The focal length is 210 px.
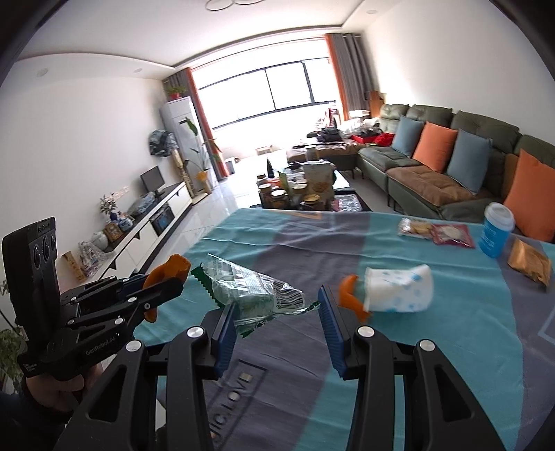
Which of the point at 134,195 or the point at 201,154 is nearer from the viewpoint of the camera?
the point at 134,195

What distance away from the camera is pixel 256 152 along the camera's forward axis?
4.823m

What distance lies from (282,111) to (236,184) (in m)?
2.464

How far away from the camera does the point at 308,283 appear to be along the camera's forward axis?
0.296 metres

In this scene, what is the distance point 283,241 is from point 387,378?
0.344 metres

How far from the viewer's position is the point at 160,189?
2.762 metres

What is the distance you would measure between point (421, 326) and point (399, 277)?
0.229ft

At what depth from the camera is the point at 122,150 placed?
197.4cm

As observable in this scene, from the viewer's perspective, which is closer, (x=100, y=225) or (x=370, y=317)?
(x=370, y=317)

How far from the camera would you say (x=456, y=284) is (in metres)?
0.213

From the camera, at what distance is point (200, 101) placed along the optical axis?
118.12 inches

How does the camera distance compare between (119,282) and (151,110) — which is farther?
(151,110)

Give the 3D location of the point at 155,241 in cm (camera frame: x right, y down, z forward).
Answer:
(-135.9, 1.7, 205.3)

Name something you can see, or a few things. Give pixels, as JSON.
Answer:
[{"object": "brown snack packet", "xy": [529, 262]}]

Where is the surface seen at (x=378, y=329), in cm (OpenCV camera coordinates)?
(11.3, 10.2, 21.1)

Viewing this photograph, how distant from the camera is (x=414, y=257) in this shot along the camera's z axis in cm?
28.0

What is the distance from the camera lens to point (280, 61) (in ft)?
11.699

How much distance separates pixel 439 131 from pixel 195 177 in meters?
3.408
